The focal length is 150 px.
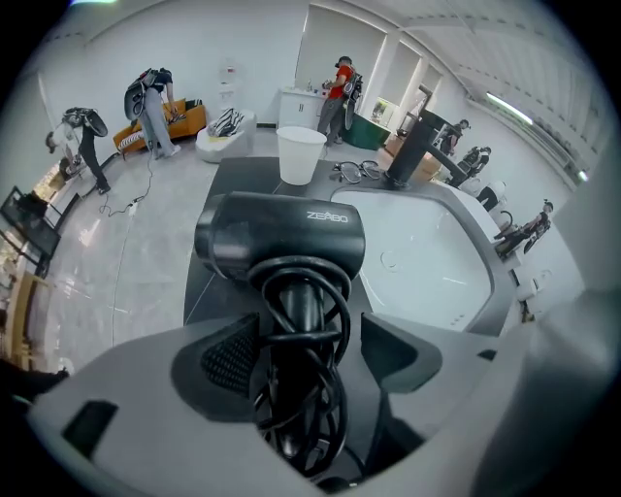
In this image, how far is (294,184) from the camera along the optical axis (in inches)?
9.06

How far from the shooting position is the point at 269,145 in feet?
6.25

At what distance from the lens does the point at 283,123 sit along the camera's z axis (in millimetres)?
2031

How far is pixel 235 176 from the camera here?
0.686ft

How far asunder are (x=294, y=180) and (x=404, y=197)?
259 millimetres

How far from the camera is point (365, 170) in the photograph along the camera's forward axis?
301mm

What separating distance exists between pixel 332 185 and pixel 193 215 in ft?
4.43

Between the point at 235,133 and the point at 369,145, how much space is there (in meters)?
2.43

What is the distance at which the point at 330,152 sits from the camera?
6.887ft

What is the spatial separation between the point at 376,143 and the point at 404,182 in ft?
10.15

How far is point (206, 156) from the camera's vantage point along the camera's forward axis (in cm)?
136.0

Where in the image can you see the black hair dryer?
(282,239)

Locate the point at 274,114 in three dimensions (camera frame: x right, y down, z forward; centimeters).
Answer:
(-69.9, -245.5, 213.9)

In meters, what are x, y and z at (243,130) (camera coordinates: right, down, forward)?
(-0.817, -1.370, 1.383)

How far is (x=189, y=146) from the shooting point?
160.1 cm
